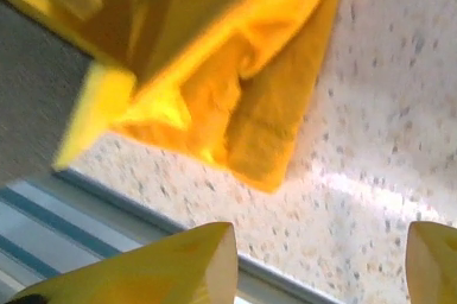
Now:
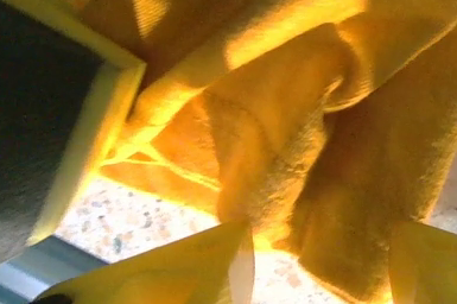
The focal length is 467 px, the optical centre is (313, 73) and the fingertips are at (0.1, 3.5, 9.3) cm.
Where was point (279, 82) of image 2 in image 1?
[216, 64]
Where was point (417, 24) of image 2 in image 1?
[283, 25]
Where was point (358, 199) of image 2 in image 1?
[256, 125]
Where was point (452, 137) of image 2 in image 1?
[304, 85]
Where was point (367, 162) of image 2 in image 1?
[261, 104]
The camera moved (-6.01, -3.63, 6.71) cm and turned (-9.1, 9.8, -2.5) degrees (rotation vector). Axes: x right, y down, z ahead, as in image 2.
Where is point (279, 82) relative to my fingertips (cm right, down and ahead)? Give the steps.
In image 1: (216, 64)
Lens distortion: small
Corrected for the turn = (216, 64) rotated by (9.1, -9.8, 2.5) degrees = (128, -20)
Parallax in x = 128 - 279 = -151 px
Pixels from centre = 128 - 313 = -185 px
Depth = (focal length · move right - pixels from centre · move ahead) / parallax = (467 · (-6.01) - (-185) · 6.71) / (-151) = (-2806.67 - (-1241.35)) / (-151) = -1565.32 / (-151) = 10.4 cm
Right of the camera = (x - centre x) · depth / focal length = (279 - 313) · 10.4 / 467 = -0.8 cm
Down from the camera = (y - centre y) · depth / focal length = (82 - 73) · 10.4 / 467 = 0.2 cm
Offset = (right, down, depth) - fingertips = (-0.8, 0.2, 10.4) - (0.1, 3.5, 9.3) = (-0.9, -3.3, 1.1) cm
Between the fingers? no
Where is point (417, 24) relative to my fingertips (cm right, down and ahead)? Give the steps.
In image 1: (283, 25)
Lens distortion: small
Corrected for the turn = (283, 25) rotated by (9.1, -9.8, 2.5) degrees = (203, -58)
Parallax in x = 203 - 417 = -214 px
Pixels from centre = 203 - 313 = -110 px
Depth = (focal length · move right - pixels from centre · move ahead) / parallax = (467 · (-6.01) - (-110) · 6.71) / (-214) = (-2806.67 - (-738.1)) / (-214) = -2068.57 / (-214) = 9.7 cm
Right of the camera = (x - centre x) · depth / focal length = (417 - 313) · 9.7 / 467 = 2.2 cm
Down from the camera = (y - centre y) · depth / focal length = (24 - 73) · 9.7 / 467 = -1.0 cm
Offset = (right, down, depth) - fingertips = (2.2, -1.0, 9.7) - (0.1, 3.5, 9.3) = (2.1, -4.5, 0.4) cm
Between the fingers? no
